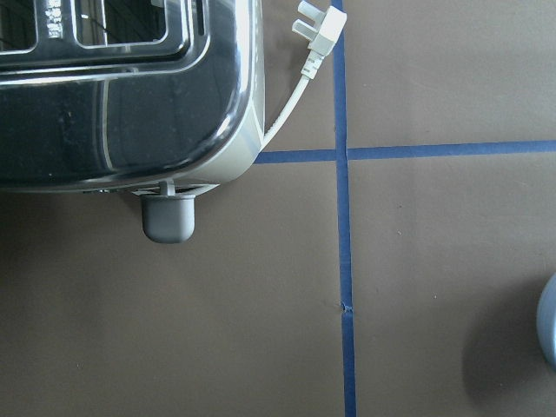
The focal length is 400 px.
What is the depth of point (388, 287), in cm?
35.3
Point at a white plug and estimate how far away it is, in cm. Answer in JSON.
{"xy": [323, 35], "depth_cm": 30.6}
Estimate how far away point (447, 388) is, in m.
0.356
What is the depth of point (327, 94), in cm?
34.4
